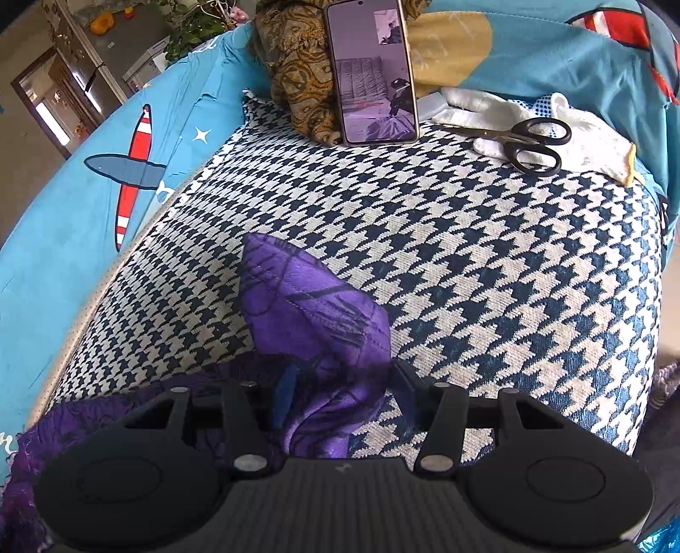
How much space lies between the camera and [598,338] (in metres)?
0.136

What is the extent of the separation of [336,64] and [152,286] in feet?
0.964

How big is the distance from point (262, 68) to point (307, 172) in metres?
0.234

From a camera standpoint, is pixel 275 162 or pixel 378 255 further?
pixel 275 162

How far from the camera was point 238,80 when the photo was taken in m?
0.390

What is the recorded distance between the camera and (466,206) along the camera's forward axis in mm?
208

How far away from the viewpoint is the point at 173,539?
0.033m

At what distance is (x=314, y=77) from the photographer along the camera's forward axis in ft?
0.856

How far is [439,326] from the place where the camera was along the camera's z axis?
173mm

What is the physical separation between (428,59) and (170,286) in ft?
1.134

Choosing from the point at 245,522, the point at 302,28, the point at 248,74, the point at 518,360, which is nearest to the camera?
the point at 245,522

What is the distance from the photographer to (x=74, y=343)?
0.995 ft

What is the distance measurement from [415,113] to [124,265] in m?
0.389

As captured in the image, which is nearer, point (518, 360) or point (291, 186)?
point (518, 360)

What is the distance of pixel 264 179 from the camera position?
12.55 inches

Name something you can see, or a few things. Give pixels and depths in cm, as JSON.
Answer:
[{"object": "brown cushion", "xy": [298, 72], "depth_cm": 25.8}, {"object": "seat", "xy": [488, 277], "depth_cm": 17.6}, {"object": "phone", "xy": [372, 72], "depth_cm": 24.5}]

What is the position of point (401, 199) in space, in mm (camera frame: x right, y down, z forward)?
(45, -74, 233)

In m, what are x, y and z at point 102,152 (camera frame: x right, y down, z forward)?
(-0.330, -0.198, 0.308)
